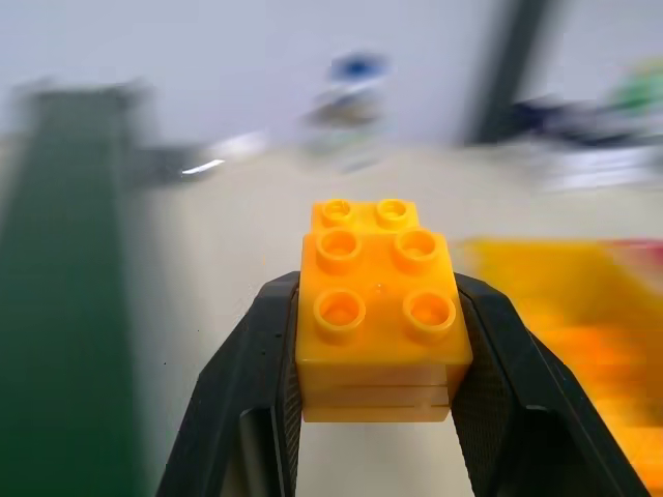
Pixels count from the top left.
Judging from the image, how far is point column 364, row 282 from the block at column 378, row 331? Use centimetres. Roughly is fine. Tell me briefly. It comes to 1 cm.
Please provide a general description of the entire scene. A black two-fingered gripper holds orange studded plastic toy pieces above a pale surface. A dark green object stands on the left, and a yellow area with orange contents is visible on the right. The background is blurred and includes a small item with a blue top near a light wall.
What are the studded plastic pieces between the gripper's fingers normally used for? Building toy structures
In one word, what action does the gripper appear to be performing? Grasping
